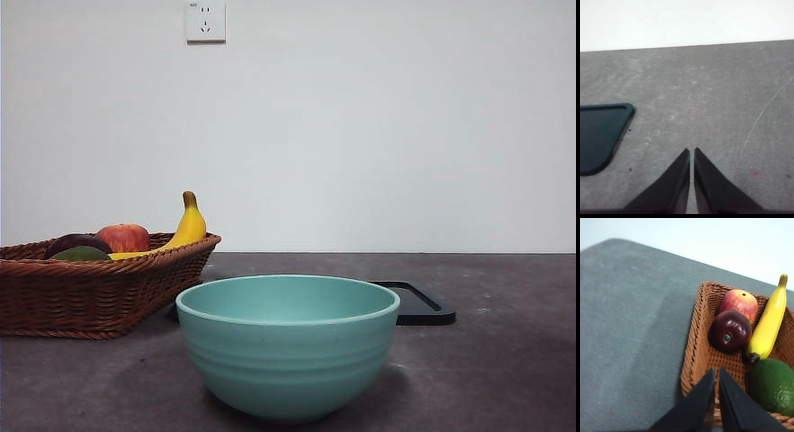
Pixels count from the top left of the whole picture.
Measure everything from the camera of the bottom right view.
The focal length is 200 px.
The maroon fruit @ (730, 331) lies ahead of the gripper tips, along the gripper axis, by 17 cm.
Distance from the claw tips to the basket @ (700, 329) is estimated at 14 cm.
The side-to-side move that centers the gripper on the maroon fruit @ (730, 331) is 2 cm right.
